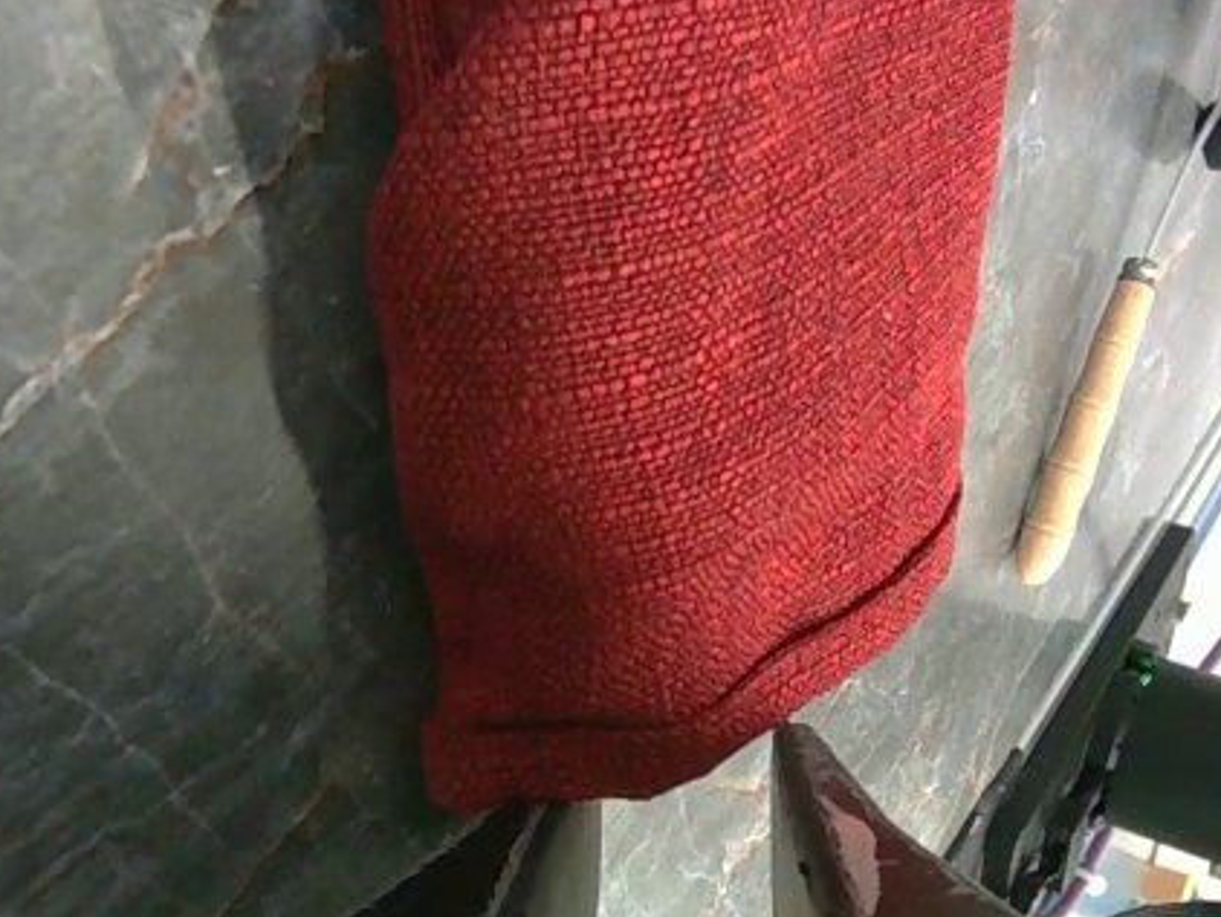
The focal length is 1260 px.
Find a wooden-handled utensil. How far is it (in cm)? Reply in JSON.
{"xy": [1083, 435], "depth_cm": 29.9}
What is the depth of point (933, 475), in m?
0.143
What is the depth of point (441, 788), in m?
0.120
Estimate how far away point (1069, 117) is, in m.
0.241
